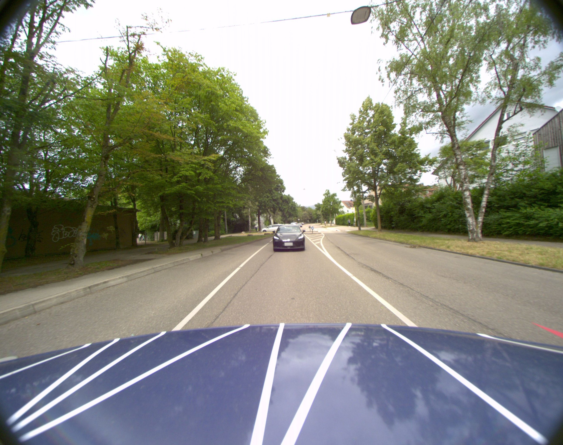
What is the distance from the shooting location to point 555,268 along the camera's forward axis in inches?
219

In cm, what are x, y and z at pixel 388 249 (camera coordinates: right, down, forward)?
(598, 138, 1112)

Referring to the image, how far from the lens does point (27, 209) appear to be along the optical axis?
10429mm

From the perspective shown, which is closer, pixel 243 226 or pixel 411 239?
pixel 411 239

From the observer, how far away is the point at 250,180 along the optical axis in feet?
76.7

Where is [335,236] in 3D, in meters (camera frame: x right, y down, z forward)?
(5.61, 1.26, 20.96)

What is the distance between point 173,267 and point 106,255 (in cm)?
923

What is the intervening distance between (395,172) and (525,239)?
10544 millimetres

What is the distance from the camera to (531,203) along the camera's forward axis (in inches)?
392

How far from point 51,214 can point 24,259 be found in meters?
4.35

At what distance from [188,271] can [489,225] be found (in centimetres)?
1674

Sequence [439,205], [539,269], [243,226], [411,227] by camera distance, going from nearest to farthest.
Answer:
[539,269], [439,205], [411,227], [243,226]

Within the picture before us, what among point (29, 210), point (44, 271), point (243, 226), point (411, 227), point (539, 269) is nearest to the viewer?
point (539, 269)

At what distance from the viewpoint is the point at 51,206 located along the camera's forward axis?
12.3 m

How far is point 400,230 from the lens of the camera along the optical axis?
22.1 m

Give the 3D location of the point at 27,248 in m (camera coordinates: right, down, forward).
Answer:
(-14.37, 1.35, 11.14)

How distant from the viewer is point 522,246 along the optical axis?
27.3 ft

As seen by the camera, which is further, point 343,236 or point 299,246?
point 343,236

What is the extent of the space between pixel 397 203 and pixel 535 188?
41.2ft

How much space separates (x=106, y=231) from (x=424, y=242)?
24.6 meters

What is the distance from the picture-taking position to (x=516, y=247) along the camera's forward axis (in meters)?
8.26

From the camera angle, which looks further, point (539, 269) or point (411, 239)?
point (411, 239)

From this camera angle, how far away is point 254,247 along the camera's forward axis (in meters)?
14.0
